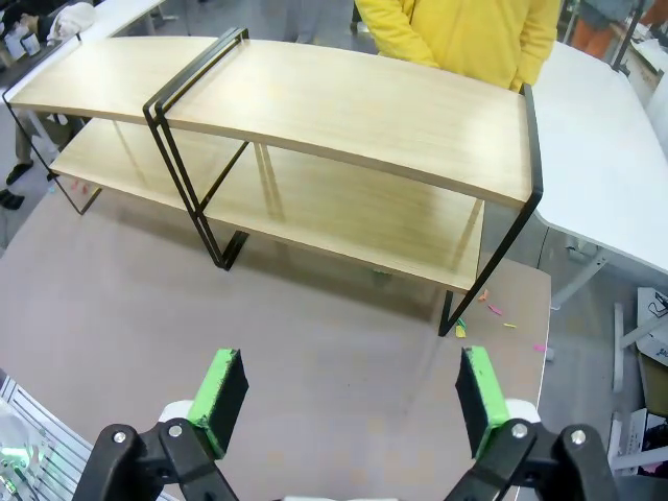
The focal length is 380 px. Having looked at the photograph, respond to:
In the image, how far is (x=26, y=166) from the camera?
1928 mm

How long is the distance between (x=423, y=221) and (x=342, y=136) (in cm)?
21.9

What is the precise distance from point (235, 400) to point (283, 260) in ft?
1.829

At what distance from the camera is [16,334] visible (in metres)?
0.579

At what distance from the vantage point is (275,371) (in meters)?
0.577

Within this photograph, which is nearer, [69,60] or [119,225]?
[69,60]

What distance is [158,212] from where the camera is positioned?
73.8 centimetres

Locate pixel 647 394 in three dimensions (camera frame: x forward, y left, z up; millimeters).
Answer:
(1085, -1282, -558)

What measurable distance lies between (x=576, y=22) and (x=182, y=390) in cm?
264.2

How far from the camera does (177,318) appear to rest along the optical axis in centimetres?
61.8

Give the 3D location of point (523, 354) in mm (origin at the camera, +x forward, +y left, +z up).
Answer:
(590, -330, -169)

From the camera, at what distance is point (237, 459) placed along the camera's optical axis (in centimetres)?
50.1

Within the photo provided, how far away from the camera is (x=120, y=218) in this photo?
28.77 inches

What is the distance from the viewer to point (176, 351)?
58.7 centimetres

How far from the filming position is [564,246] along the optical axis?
153.0 cm

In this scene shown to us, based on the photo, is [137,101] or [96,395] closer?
[137,101]

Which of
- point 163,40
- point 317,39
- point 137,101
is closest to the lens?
point 137,101

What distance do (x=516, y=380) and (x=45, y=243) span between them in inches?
40.17

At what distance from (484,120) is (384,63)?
15.0 cm

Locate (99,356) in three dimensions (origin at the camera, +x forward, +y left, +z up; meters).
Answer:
(0.573, 0.425, -0.178)

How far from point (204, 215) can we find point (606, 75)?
1610 millimetres

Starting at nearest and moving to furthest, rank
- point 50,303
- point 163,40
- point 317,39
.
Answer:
1. point 163,40
2. point 50,303
3. point 317,39

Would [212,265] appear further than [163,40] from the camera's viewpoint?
Yes
